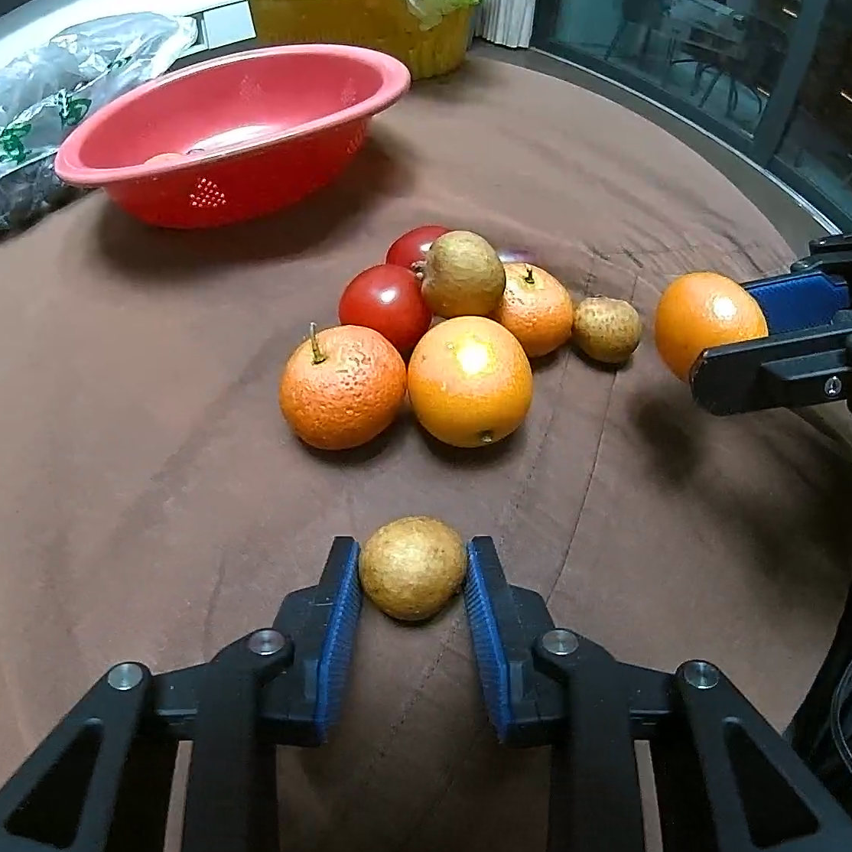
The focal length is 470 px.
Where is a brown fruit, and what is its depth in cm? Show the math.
Position in the image: (411, 565)
Opposite edges: (375, 605), (448, 526)
Apparent size = √((448 - 375)² + (605 - 526)²) = 108 px
Physical size ≈ 2.7 cm
Distance = focal length × physical size / apparent size = 470 × 2.7 / 108 = 11.8 cm
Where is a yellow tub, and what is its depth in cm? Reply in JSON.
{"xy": [389, 34], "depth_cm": 28.2}
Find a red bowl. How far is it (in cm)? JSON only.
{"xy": [245, 154], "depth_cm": 14.7}
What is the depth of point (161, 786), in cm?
5.5
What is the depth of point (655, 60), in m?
1.649
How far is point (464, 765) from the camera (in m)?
0.101
